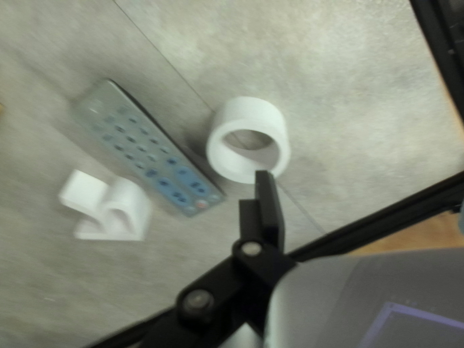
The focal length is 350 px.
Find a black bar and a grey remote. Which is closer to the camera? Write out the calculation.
Black bar: pixel (435, 199), depth ≈ 33.7 cm
Grey remote: pixel (120, 123), depth ≈ 27.7 cm
Comparison: 27.7 < 33.7
Closer: grey remote
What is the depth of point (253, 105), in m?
0.280
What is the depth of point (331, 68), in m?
0.274
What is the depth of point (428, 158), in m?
0.325
